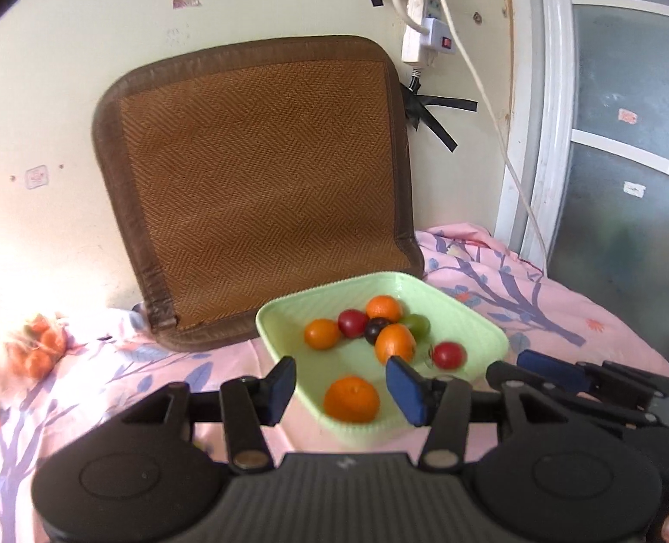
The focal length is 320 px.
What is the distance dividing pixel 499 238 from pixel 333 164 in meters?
0.413

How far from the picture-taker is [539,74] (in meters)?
0.426

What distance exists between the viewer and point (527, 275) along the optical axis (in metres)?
0.451

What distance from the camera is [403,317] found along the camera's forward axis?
312mm

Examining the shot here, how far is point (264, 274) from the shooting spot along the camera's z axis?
40.6cm

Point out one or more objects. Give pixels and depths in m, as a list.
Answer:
- brown woven mat [261,187]: 0.364 m
- pale green tray [489,333]: 0.247 m
- orange [351,400]: 0.210 m

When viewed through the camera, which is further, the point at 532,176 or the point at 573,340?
the point at 532,176

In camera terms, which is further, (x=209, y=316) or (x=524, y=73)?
(x=524, y=73)

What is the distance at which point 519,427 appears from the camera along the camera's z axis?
61mm

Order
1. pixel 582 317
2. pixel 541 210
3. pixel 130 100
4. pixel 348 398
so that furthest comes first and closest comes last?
1. pixel 541 210
2. pixel 582 317
3. pixel 130 100
4. pixel 348 398

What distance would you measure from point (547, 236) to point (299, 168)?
46.0 centimetres

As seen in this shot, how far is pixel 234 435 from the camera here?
0.067 metres

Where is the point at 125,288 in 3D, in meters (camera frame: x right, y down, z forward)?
(-0.272, 0.018, 0.352)

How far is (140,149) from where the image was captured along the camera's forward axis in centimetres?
28.6

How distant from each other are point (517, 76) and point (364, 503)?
2.214 ft

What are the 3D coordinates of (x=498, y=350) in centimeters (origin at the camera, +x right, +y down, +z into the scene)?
(12.8, 6.1, 22.2)

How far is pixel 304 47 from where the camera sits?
312 millimetres

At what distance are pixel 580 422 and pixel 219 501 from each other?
0.279 feet
